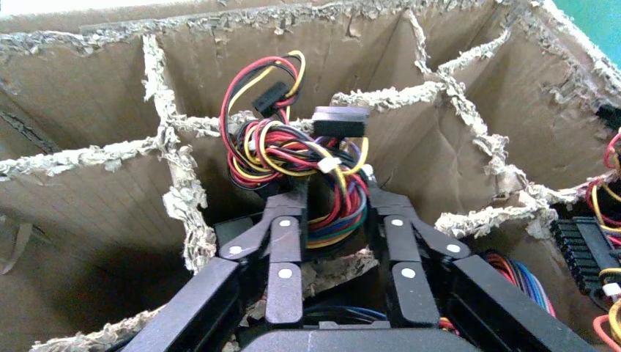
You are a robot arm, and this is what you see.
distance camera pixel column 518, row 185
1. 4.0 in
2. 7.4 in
2
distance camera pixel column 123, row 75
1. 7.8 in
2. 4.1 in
1
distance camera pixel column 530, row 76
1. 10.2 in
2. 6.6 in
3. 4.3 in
1
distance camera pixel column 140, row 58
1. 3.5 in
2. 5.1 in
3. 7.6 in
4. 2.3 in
3
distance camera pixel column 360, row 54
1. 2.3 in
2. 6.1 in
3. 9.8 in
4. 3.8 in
3
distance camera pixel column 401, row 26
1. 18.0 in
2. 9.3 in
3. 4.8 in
2
